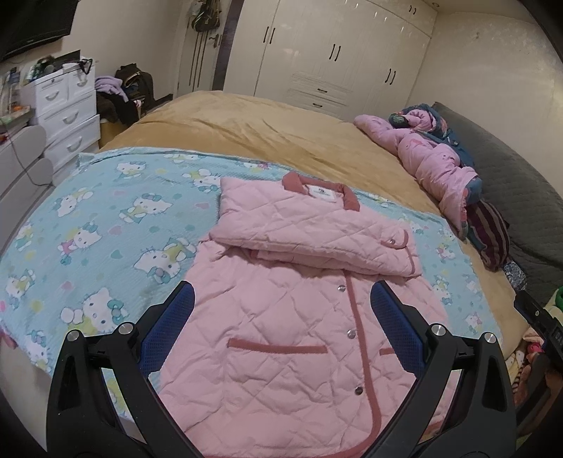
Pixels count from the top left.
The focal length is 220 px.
depth to point <321, 75>: 215.2 cm
the pink quilted jacket at <281, 335> camera depth: 28.6 cm
Euclidean distance point <321, 75> to the collar at <350, 198>: 232.8 cm
distance from camera to the collar at <350, 198>: 61.2 cm
Distance (the pink quilted jacket at <281, 335>, the crumpled pink quilt at <432, 159>): 117.0 cm
foreground pick, the tan bedspread at <246, 127> vs point <238, 90>: the tan bedspread at <246, 127>
real distance the tan bedspread at <246, 127> to point <172, 64>: 275.8 cm
the crumpled pink quilt at <432, 159> observed depth: 93.5 cm
